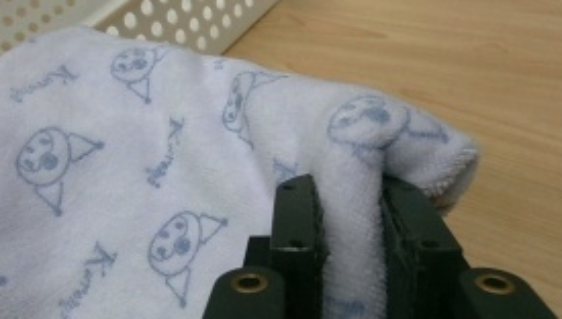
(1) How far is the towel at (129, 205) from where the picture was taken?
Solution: 13.6cm
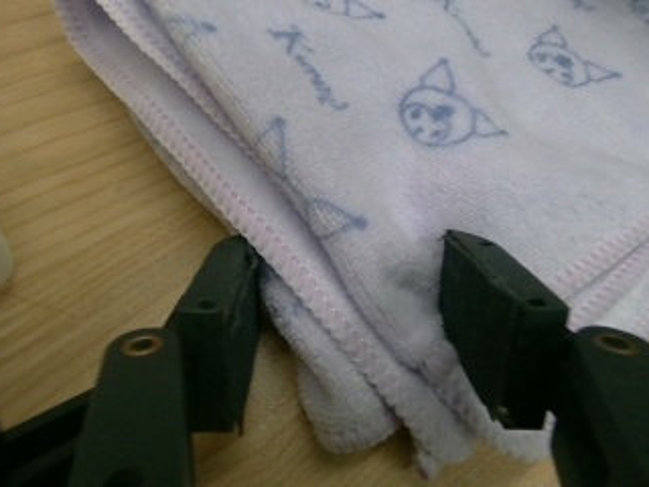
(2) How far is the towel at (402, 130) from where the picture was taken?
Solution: 9.8cm
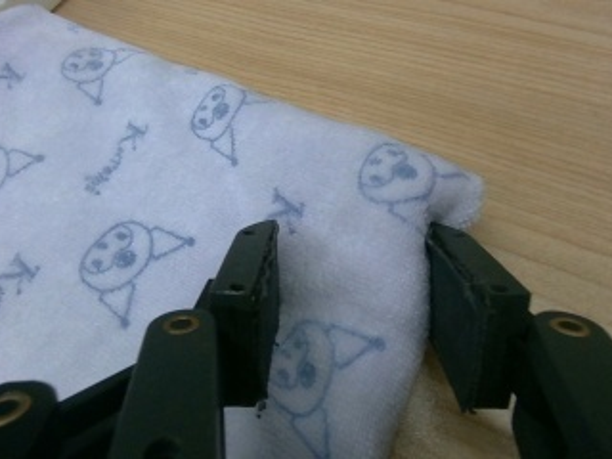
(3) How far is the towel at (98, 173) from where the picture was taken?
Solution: 12.2cm
